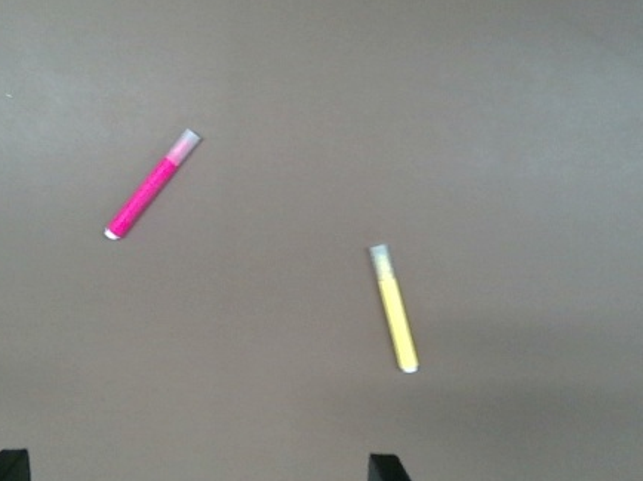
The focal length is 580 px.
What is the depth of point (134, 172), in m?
0.572
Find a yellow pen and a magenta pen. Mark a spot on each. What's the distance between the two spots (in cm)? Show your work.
Yellow pen: pixel (406, 355), depth ≈ 57.3 cm
Magenta pen: pixel (166, 167), depth ≈ 56.1 cm
Offset across the image ≈ 30.2 cm
Depth offset = 57.3 - 56.1 = 1.2 cm
Total distance = √(offset across the image² + depth offset²) = √(30.2² + 1.2²) = 30.2 cm
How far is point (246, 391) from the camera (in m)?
0.592
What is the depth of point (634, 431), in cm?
57.8
